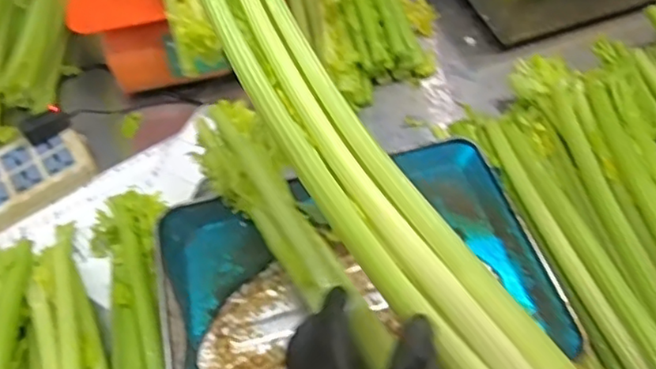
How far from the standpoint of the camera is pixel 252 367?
19.90 inches

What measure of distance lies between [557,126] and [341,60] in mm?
279

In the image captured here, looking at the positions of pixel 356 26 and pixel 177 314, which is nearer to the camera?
pixel 177 314

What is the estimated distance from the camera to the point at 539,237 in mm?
597

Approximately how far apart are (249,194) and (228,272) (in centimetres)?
8.2

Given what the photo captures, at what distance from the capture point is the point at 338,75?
76.2cm

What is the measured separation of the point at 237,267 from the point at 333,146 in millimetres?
215

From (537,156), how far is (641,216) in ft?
0.424

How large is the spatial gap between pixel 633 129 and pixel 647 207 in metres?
0.097

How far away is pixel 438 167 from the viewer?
0.597 metres

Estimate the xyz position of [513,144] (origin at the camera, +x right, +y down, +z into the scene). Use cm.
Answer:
(20.5, -4.7, 67.9)

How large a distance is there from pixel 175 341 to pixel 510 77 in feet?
1.568

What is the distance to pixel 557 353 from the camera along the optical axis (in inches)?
14.44

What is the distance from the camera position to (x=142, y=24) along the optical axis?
738 mm

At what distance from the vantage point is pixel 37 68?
81.4cm

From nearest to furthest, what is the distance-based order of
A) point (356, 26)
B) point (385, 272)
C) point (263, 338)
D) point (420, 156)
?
point (385, 272)
point (263, 338)
point (420, 156)
point (356, 26)

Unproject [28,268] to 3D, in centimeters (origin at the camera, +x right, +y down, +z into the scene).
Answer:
(-31.2, 8.6, 62.1)

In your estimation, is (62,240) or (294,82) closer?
(294,82)

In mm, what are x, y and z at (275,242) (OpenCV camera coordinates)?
(-45, 48, 508)

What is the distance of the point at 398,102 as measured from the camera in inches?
30.82

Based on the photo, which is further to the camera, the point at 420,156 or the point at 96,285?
the point at 96,285

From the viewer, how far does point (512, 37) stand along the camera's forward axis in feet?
2.606

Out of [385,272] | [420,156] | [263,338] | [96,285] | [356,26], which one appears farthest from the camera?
[356,26]
